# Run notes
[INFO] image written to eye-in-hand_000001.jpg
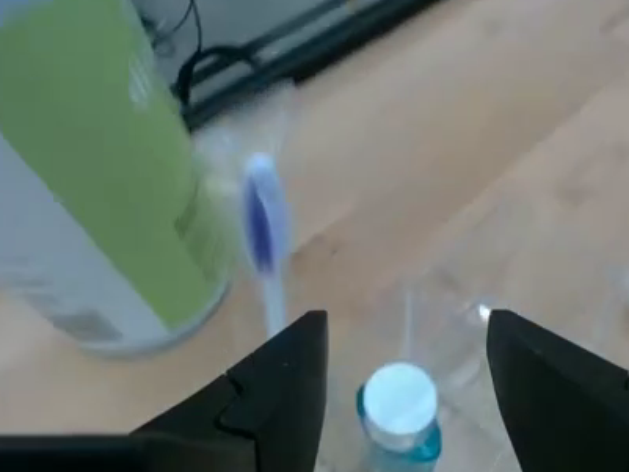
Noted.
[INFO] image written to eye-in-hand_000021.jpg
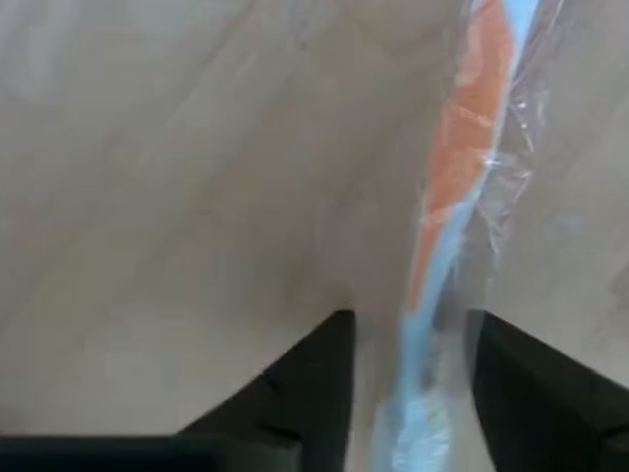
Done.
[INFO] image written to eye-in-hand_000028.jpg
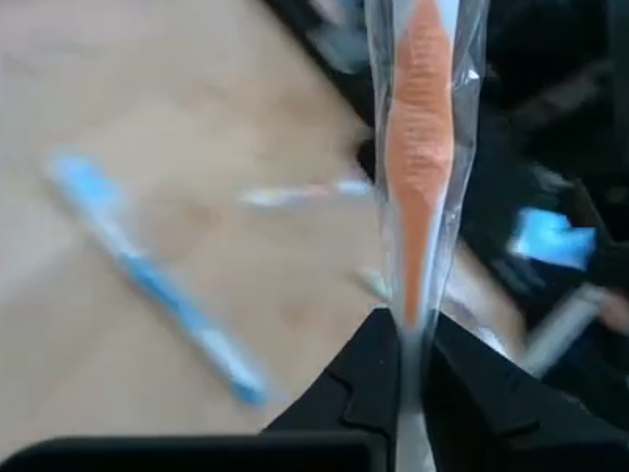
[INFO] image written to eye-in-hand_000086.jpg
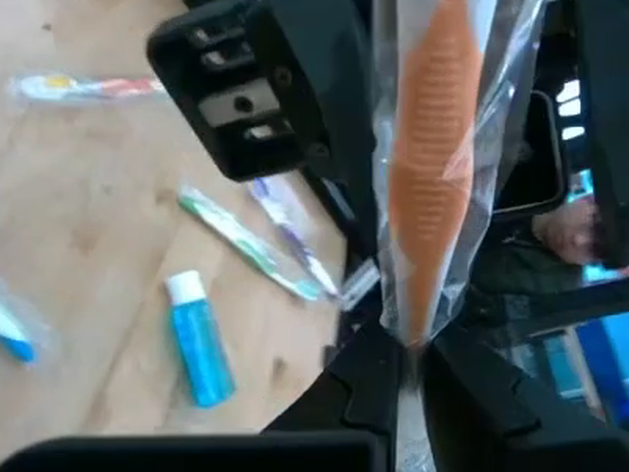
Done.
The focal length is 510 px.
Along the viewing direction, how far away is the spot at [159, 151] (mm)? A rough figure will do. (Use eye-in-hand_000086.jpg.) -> About 400 mm.
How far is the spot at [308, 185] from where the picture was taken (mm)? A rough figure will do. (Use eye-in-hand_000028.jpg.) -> About 471 mm.
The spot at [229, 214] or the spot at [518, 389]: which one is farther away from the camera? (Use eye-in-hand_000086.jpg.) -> The spot at [229, 214].
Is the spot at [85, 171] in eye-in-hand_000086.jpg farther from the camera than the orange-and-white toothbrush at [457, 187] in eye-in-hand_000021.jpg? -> Yes.
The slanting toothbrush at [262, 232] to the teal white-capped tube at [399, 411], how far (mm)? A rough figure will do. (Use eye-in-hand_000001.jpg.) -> About 70 mm.
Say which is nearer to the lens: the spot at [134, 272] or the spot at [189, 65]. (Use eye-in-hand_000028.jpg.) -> The spot at [134, 272].
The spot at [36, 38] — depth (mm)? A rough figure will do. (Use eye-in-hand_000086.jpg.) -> About 331 mm.
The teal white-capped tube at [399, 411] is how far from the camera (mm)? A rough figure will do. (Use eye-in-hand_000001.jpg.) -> About 154 mm.
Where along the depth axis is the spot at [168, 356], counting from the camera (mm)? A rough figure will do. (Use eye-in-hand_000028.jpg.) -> About 300 mm.
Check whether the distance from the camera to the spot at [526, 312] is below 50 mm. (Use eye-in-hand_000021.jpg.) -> No.
